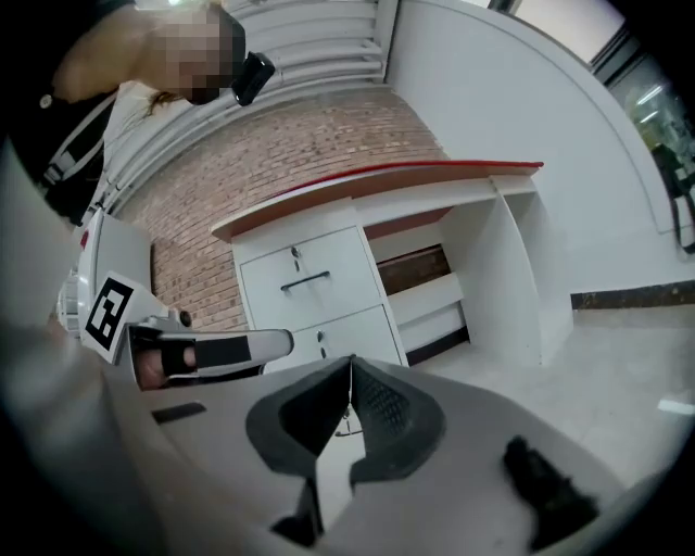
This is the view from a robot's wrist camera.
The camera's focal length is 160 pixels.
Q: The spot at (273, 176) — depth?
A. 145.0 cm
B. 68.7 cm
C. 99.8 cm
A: C
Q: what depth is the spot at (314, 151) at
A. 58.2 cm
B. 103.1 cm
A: B
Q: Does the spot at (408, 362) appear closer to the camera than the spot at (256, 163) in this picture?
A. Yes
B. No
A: A
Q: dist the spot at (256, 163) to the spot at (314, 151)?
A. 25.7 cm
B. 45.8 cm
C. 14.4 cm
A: B
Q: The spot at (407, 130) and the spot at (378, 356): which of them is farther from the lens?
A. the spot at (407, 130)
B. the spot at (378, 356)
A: A
